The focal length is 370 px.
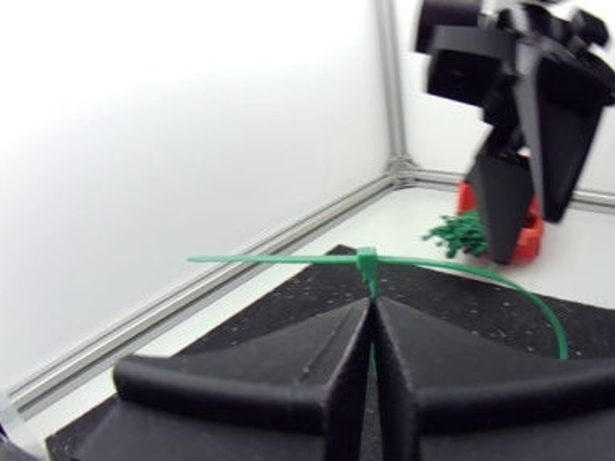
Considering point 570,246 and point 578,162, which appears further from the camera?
point 570,246

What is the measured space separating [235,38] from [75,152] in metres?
0.336

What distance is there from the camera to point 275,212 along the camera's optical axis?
73.9 cm

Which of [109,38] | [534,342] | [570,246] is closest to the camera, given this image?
[534,342]

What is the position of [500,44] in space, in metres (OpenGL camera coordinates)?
(0.116, 0.116, -0.182)

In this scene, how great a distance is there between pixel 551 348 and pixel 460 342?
1.282 ft

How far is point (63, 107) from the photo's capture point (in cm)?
41.7

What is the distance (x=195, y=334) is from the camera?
53.5 cm

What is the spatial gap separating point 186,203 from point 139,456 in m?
0.599

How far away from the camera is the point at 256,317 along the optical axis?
1.728 feet

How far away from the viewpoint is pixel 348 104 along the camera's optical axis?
0.819 meters

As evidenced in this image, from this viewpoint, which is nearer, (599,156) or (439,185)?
(599,156)

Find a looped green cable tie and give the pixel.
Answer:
[368, 262]

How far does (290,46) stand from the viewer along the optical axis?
0.666 metres

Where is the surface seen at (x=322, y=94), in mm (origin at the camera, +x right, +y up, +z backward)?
(27, 293, -757)

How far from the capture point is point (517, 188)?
198 millimetres

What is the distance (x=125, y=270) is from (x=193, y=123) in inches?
10.33

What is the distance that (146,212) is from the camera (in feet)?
1.801
